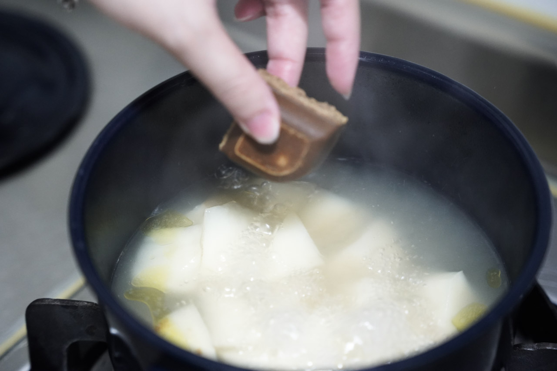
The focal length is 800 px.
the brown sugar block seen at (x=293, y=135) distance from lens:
32.0 cm
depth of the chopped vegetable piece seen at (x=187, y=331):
32.6 cm
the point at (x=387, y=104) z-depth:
36.9 cm
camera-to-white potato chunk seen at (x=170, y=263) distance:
36.8 cm
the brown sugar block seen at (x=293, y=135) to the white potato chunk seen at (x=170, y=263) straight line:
9.2 cm
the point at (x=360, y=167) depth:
42.1 cm
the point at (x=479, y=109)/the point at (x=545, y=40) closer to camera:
the point at (x=479, y=109)
